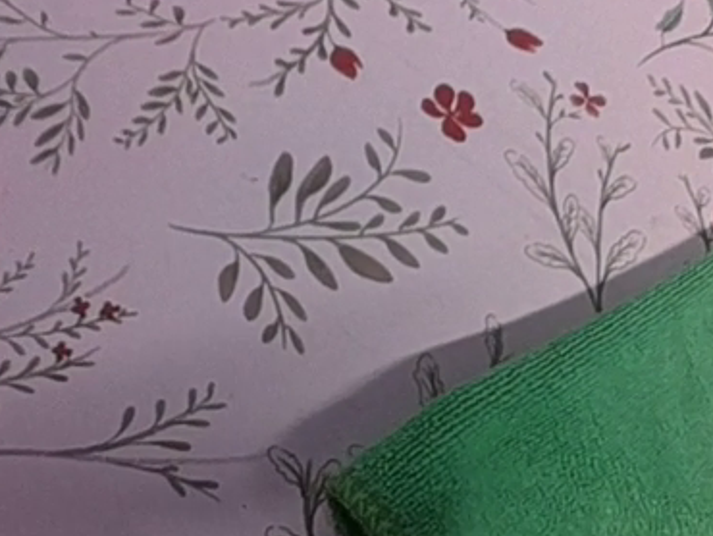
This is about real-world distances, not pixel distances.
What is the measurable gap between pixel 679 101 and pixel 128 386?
184 millimetres

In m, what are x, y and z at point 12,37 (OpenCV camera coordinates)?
(-0.091, -0.061, 0.150)

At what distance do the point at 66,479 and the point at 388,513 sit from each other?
0.066 m

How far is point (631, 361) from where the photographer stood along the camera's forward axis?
5.70 inches

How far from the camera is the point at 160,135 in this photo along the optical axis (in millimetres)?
150

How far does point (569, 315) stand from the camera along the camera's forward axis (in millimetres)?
157

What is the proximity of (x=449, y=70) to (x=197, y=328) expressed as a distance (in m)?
0.097

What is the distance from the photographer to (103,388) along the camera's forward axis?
0.421 ft

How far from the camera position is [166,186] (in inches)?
5.75

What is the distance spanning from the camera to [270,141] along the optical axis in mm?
155

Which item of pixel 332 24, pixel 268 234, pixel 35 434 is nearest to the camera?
pixel 35 434

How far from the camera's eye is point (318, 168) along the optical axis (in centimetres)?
15.6

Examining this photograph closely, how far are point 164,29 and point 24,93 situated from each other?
3.9 centimetres

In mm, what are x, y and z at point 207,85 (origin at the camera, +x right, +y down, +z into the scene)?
(-37, -45, 157)

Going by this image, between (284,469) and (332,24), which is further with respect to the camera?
(332,24)

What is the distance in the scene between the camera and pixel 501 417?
0.131 m

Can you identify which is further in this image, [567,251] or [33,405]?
[567,251]

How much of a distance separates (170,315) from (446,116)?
0.086 meters

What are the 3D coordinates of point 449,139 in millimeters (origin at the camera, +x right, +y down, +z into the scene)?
(24, -33, 167)

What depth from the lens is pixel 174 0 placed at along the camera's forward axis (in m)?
0.164

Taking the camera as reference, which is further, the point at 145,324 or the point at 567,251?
the point at 567,251

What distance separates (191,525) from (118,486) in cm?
1.7

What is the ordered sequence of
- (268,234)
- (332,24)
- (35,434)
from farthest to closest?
(332,24) → (268,234) → (35,434)
